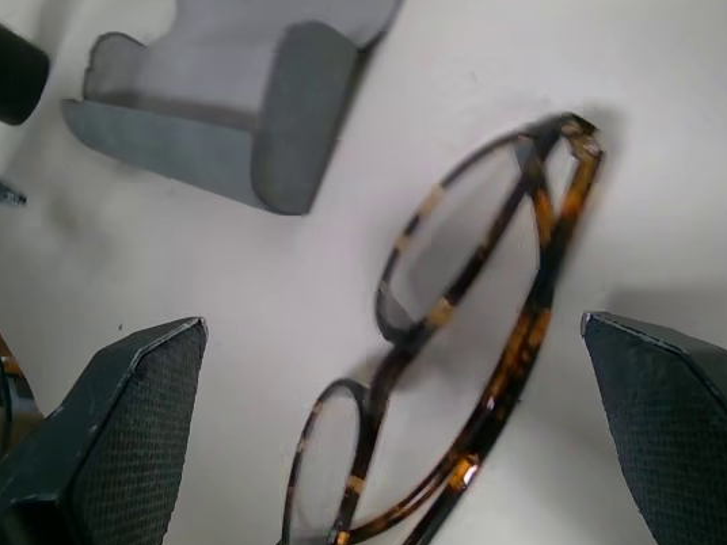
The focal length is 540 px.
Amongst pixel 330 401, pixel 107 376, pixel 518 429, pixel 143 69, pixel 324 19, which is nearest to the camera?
pixel 107 376

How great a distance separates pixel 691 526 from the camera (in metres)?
0.071

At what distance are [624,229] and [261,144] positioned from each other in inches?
3.82

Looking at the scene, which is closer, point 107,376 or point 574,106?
point 107,376

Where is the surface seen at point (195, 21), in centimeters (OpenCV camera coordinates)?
(-7.8, -11.7, 24.6)

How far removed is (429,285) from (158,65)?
0.199 metres

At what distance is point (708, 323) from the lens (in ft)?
0.326

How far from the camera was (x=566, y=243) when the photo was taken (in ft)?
0.381

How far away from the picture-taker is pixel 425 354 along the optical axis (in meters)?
0.131

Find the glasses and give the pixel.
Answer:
(453,361)

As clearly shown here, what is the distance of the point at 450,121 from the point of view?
143 millimetres

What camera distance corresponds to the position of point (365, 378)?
0.461 feet

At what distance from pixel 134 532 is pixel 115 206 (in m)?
0.214

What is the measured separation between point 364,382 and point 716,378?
8.6 cm

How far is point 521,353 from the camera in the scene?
0.377ft

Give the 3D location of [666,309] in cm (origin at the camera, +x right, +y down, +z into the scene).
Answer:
(5.7, 0.7, 10.3)

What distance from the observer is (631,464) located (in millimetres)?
85

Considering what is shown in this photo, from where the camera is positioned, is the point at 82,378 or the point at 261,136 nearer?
the point at 82,378
